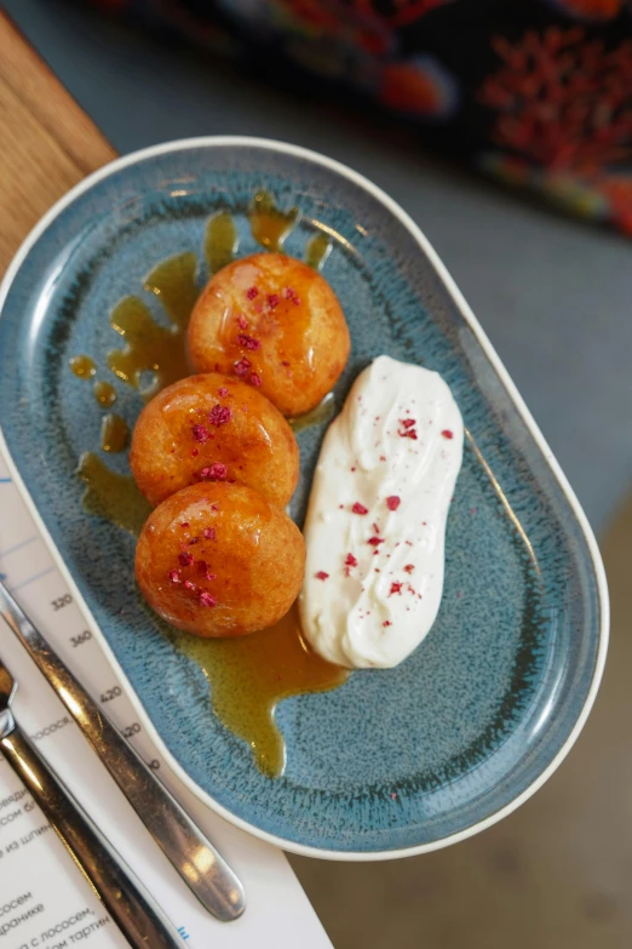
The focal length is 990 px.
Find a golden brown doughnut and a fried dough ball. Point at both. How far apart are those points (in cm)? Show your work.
Golden brown doughnut: at (213, 440), depth ~ 34.6 cm
Fried dough ball: at (219, 560), depth ~ 33.3 cm
Difference across the image ~ 4.1 cm
Depth difference = 34.6 - 33.3 = 1.3 cm
Total distance = sqrt(difference across the image**2 + depth difference**2) = sqrt(4.1**2 + 1.3**2) = 4.3 cm
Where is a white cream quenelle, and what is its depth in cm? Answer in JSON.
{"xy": [381, 516], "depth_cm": 37.2}
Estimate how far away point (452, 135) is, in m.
0.407
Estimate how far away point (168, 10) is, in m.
0.393
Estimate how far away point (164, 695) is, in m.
0.363
